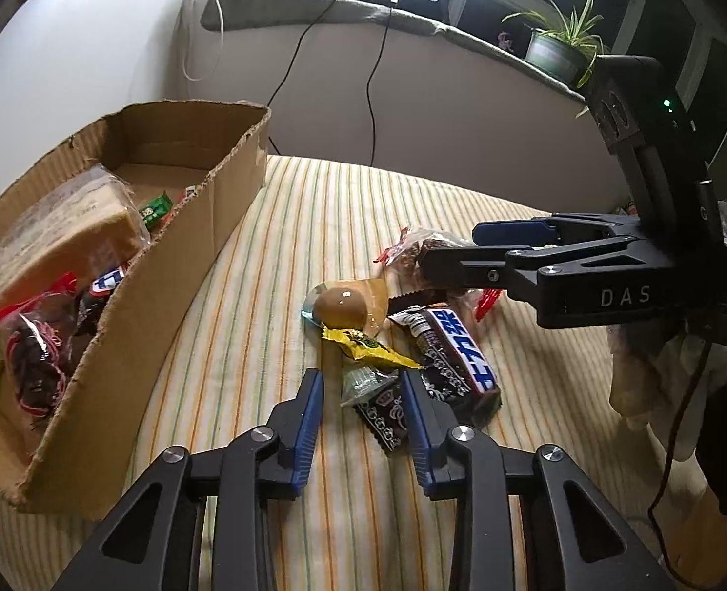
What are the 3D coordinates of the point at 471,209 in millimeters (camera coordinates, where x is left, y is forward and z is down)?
(-103, 267, -82)

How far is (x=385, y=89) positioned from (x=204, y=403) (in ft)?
1.784

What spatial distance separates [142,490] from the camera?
1.86 inches

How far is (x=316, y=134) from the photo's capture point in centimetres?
50.0

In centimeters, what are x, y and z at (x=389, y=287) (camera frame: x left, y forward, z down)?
(-1.6, 18.0, -0.5)

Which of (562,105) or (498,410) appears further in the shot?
(562,105)

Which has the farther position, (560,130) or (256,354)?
(560,130)

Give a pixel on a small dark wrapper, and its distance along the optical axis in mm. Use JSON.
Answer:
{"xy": [381, 413], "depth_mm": 124}

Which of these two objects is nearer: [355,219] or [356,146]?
[355,219]

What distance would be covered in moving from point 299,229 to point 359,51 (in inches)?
16.43

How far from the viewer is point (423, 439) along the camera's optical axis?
0.077 m

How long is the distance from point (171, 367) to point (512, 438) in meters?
0.175

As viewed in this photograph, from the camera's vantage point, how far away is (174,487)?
0.168 feet

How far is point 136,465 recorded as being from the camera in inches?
3.23

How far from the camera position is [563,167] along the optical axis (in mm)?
564

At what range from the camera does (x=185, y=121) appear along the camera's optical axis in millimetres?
180

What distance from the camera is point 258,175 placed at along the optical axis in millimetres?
193

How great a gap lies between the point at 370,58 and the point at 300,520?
0.580 metres
